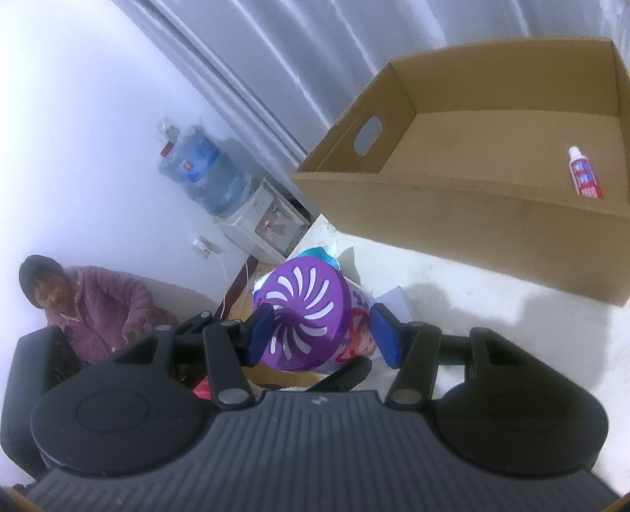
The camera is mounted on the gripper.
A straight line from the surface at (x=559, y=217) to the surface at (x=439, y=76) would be thirty-seven centimetres long.
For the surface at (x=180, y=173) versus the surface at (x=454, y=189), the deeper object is the surface at (x=180, y=173).
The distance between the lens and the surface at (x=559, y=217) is fourteen centimetres.
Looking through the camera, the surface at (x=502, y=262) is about twenty-three centimetres away.
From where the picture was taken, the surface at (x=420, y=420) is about five centimetres away.
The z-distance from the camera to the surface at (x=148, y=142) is one hundred eleven centimetres.
